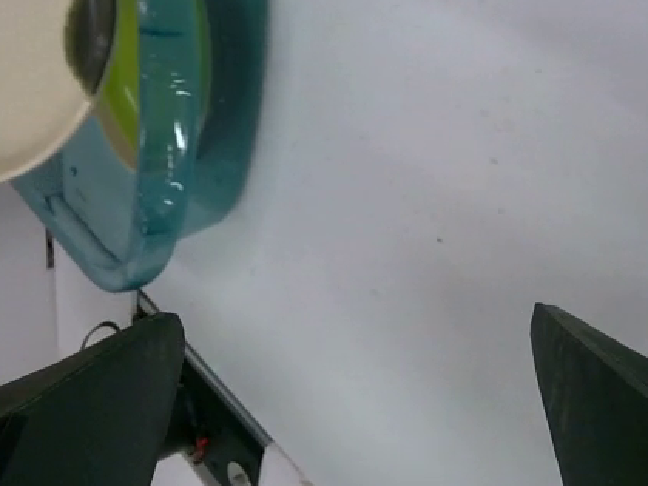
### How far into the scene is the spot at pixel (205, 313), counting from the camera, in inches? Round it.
19

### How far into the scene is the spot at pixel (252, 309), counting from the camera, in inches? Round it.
16

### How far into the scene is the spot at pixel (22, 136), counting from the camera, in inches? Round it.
12

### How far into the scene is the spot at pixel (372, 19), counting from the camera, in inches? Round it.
11

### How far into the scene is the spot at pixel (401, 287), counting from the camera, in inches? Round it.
12

